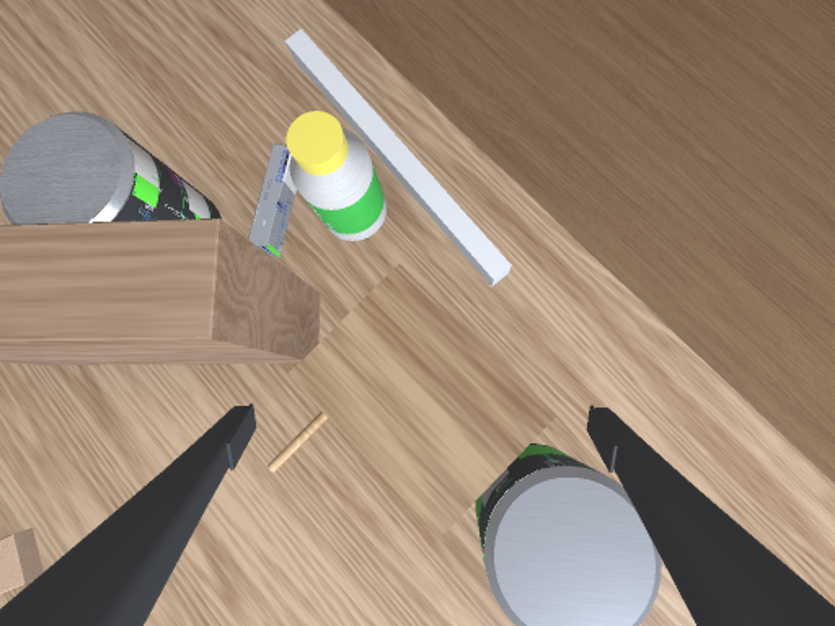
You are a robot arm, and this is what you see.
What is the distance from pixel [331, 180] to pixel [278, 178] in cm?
8.4 cm.
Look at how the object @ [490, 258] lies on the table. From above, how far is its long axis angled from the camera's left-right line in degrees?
51 degrees.
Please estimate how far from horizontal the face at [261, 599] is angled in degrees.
0 degrees.
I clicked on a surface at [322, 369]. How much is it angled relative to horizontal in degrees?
0 degrees.
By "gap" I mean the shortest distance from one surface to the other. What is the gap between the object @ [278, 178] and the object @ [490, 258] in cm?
4.4 cm.
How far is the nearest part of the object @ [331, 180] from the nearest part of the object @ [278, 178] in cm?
2.1 cm.
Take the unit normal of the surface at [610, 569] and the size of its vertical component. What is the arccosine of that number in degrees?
0 degrees.
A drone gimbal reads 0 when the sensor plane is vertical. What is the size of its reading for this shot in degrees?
80 degrees.
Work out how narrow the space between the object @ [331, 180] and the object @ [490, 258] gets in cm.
1.4 cm.
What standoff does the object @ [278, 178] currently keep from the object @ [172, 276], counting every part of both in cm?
2.7 cm.
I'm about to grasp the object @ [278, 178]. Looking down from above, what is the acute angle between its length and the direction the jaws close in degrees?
78 degrees.
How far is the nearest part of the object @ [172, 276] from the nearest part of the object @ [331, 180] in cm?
4.2 cm.
